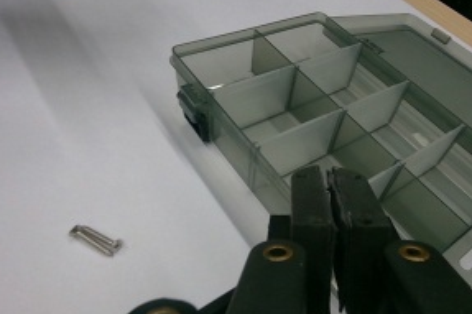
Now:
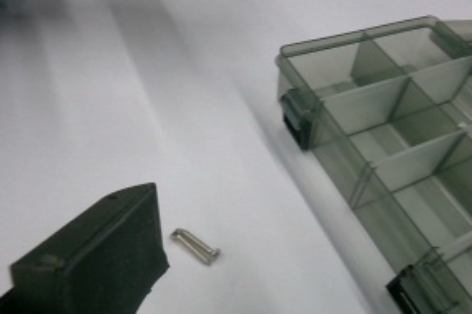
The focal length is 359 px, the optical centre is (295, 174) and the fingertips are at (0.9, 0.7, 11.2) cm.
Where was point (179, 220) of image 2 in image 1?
[80, 218]
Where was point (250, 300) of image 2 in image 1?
[153, 283]
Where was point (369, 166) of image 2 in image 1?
[254, 147]
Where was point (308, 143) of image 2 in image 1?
[208, 135]
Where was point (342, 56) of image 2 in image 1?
[239, 54]
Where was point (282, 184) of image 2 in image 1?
[184, 175]
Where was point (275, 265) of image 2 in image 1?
[178, 249]
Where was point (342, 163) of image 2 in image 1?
[236, 149]
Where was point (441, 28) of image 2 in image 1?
[330, 23]
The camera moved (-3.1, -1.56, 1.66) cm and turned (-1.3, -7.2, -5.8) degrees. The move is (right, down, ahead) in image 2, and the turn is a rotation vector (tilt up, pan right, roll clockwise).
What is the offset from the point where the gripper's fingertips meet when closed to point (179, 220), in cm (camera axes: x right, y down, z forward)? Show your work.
Same point in image 1: (80, 218)
Lens distortion: small
Corrected for the turn = (80, 218) rotated by (1.3, 7.2, 5.8) degrees = (135, 189)
Disparity in x = 135 - 179 = -44 px
Pixels from centre = 135 - 295 = -160 px
Depth = (focal length · move right - pixels from centre · move ahead) / disparity = (359 · (-3.1) - (-160) · 1.66) / (-44) = (-1112.9 - (-265.6)) / (-44) = -847.3 / (-44) = 19.3 cm
Right of the camera = (x - centre x) · depth / focal length = (179 - 295) · 19.3 / 359 = -6.2 cm
Down from the camera = (y - centre y) · depth / focal length = (220 - 174) · 19.3 / 359 = 2.5 cm
From the fingertips = (right, down, depth) - fingertips = (-6.2, 2.5, 19.3) - (0.9, 0.7, 11.2) = (-7.1, 1.8, 8.1) cm
Is that point where the fingertips would close? no
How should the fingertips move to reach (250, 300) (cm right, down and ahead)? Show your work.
Same point in image 1: (153, 283)
Lens distortion: small
Corrected for the turn = (153, 283) rotated by (1.3, 7.2, 5.8) degrees = (194, 258)
Disparity in x = 194 - 250 = -56 px
Pixels from centre = 194 - 295 = -101 px
Depth = (focal length · move right - pixels from centre · move ahead) / disparity = (359 · (-3.1) - (-101) · 1.66) / (-56) = (-1112.9 - (-167.66)) / (-56) = -945.24 / (-56) = 16.9 cm
Right of the camera = (x - centre x) · depth / focal length = (250 - 295) · 16.9 / 359 = -2.1 cm
Down from the camera = (y - centre y) · depth / focal length = (300 - 174) · 16.9 / 359 = 5.9 cm
From the fingertips = (right, down, depth) - fingertips = (-2.1, 5.9, 16.9) - (0.9, 0.7, 11.2) = (-3.0, 5.2, 5.7) cm
Is that point where the fingertips would close? no
